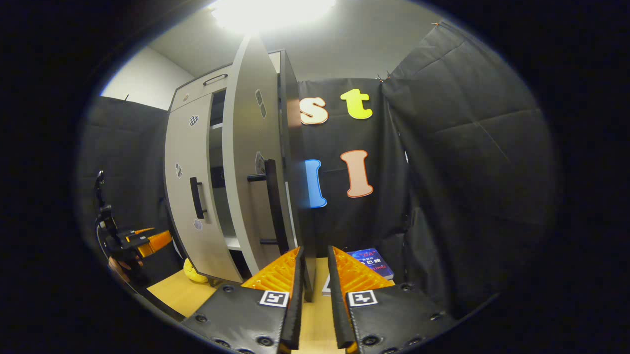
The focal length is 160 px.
the point at <379, 271> depth (from camera) (meters):
0.51
estimated 3D distance, the point at <379, 271> to the point at <239, 218> (meters):
0.62
the point at <337, 117> distance from viewpoint (meters):
1.00
camera depth of the point at <311, 198> (meters):
0.93
